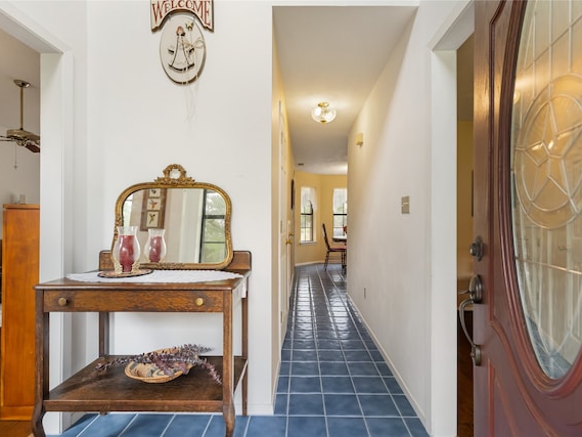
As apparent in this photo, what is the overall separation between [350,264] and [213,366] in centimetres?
334

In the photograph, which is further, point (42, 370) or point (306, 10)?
point (306, 10)

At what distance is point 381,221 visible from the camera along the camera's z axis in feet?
9.28

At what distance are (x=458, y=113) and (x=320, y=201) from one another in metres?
5.45

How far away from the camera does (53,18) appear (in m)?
1.68

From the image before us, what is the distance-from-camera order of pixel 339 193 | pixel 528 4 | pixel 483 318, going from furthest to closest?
pixel 339 193 → pixel 483 318 → pixel 528 4

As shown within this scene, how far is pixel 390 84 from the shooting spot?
2562 millimetres

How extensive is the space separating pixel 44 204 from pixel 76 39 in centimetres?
95

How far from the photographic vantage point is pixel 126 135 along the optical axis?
194cm

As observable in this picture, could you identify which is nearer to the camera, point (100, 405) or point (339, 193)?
point (100, 405)

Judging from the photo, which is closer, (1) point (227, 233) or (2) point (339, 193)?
(1) point (227, 233)

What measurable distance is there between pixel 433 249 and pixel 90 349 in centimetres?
206

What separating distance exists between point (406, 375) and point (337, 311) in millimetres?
1968

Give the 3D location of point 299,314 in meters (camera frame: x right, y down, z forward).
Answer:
(0.10, 1.17, 3.91)

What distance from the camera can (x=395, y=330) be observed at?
93.6 inches

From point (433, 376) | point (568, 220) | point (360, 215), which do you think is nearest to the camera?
point (568, 220)

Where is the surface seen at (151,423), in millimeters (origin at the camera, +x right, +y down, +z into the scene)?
(-782, 1153, 1824)

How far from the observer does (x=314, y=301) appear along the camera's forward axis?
460 centimetres

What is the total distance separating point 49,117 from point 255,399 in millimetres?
1946

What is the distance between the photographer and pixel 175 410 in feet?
4.46

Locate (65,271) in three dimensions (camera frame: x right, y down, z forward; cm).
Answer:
(-121, 29, 176)

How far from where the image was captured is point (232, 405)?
4.47ft

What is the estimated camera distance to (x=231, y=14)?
6.26 feet
